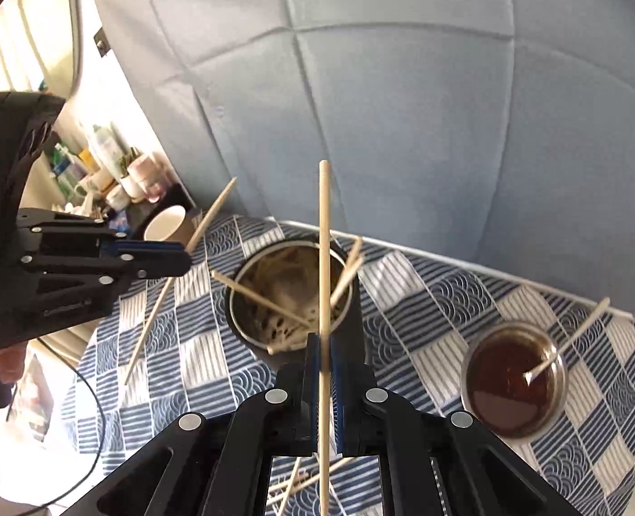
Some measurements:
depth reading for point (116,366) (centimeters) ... 35.7
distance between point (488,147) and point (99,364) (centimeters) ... 65.8
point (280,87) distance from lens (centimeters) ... 27.4
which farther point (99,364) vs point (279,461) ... point (99,364)
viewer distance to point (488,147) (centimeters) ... 21.8
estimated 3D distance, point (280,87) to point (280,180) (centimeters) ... 15.5
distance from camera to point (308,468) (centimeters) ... 24.1
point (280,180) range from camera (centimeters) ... 40.6
